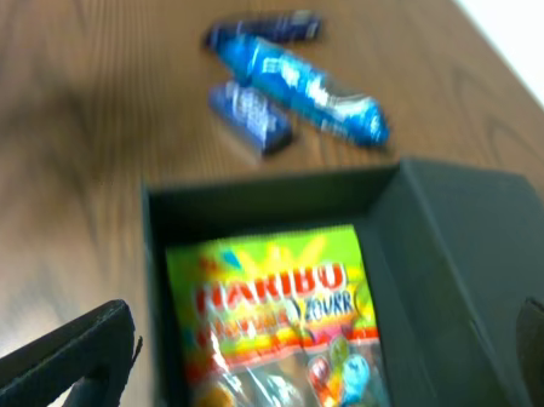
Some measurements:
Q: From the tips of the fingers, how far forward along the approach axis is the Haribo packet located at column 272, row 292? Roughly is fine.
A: Around 6 inches to go.
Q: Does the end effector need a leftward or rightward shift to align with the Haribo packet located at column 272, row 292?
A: Left.
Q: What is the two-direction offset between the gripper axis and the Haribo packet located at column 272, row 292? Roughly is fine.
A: Shift 1 inch left and 4 inches down.
